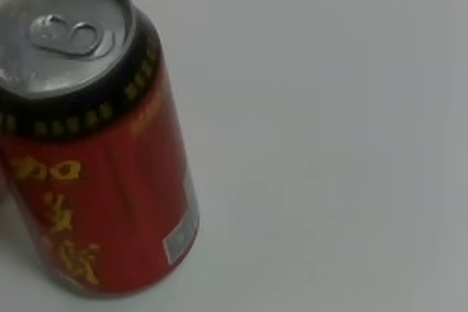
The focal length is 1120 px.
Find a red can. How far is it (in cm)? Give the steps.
Location: (68, 83)
Edges: (6, 168), (171, 95)
Size in pixels = √((171 − 6)² + (168 − 95)²) = 180 px
Real size ≈ 5.3 cm
Depth = focal length × real size ÷ size in pixels = 1120 × 5.3 ÷ 180 = 33.0 cm
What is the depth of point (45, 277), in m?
0.419
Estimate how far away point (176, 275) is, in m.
0.410
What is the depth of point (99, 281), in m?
0.387
